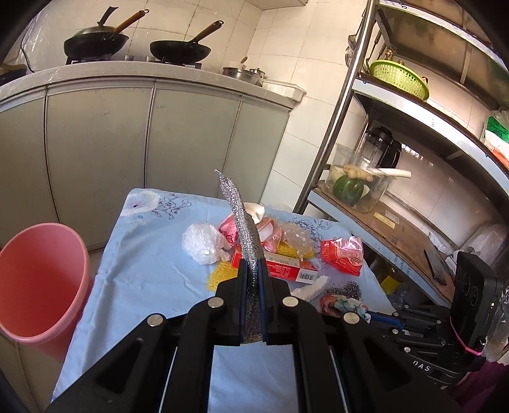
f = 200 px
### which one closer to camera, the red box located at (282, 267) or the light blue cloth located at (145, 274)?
the light blue cloth

